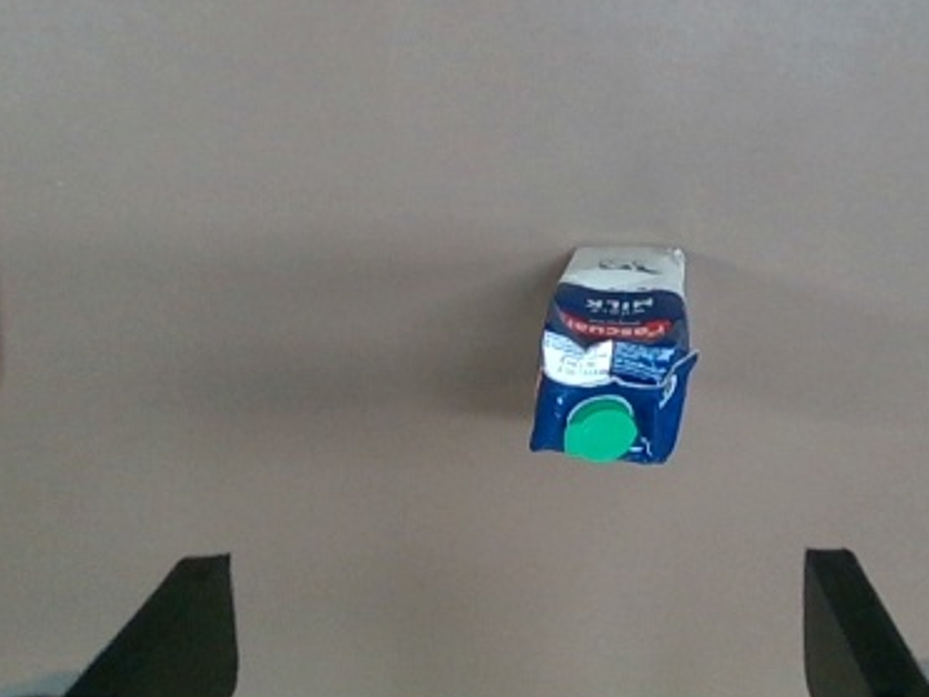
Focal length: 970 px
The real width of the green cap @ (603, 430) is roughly 3.2 cm.
